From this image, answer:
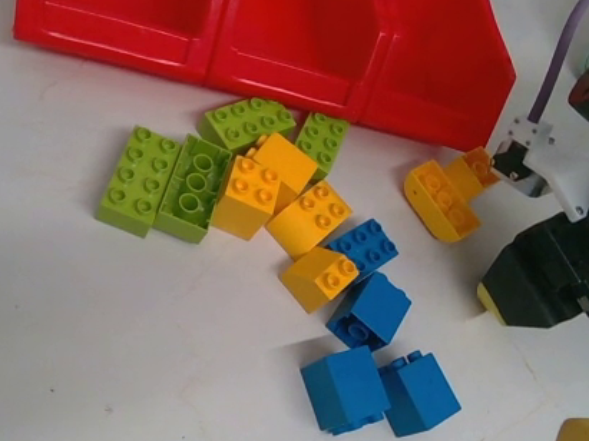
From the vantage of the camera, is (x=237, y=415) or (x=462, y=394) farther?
(x=462, y=394)

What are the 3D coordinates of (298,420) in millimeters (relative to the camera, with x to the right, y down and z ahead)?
(2, 117, 326)

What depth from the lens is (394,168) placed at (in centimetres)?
46.1

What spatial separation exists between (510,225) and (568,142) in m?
0.168

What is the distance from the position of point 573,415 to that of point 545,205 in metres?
0.191

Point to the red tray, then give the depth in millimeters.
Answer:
[123,42], 349 millimeters

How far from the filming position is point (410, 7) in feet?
1.794

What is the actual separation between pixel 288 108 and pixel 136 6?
0.439 feet

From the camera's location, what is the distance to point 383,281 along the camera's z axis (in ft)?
1.184

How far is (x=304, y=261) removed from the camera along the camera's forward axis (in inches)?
14.19

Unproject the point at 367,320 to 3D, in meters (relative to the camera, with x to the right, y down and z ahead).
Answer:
(0.044, 0.060, 0.342)

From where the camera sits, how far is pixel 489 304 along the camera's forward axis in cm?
41.0

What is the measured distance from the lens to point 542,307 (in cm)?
37.4

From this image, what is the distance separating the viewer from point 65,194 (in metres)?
0.322

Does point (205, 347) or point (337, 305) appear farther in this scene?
point (337, 305)

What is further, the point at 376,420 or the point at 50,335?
the point at 376,420

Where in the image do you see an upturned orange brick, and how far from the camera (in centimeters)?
(439,198), 43.0 centimeters

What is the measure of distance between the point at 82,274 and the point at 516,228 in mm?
363

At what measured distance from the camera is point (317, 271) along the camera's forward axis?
1.142 feet
